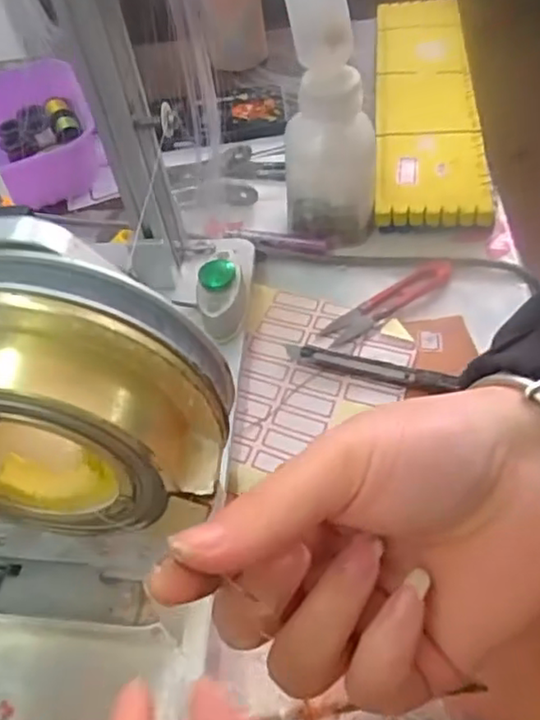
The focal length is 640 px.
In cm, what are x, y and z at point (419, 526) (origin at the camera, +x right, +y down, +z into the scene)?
(4.4, 4.8, 20.6)

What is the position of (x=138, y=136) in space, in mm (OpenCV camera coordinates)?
(-75, -128, 347)

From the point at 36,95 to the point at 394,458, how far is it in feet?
1.808

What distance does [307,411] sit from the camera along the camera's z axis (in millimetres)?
388

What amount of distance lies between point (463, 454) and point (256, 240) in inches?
11.34

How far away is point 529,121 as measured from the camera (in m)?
1.873

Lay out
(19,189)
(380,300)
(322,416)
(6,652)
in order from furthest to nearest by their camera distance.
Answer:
(19,189)
(380,300)
(322,416)
(6,652)

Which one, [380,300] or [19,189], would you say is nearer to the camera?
[380,300]

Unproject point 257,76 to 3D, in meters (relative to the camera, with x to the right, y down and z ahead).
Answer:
(-0.012, -0.288, 0.617)

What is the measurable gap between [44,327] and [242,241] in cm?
28.6

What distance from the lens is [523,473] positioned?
212 millimetres

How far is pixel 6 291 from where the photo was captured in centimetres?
17.6

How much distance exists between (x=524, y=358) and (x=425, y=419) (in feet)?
0.152

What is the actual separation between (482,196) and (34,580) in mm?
370

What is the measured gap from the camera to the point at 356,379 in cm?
39.4

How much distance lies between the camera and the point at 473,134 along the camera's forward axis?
496mm

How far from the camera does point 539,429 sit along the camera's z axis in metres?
0.216

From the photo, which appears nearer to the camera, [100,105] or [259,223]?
[100,105]

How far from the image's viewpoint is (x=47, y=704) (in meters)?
0.286

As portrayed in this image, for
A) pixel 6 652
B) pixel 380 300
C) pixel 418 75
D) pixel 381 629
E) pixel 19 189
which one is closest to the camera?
pixel 381 629

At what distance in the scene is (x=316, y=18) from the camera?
0.348 meters

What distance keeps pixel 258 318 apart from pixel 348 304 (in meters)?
0.061

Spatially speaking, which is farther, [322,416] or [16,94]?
[16,94]
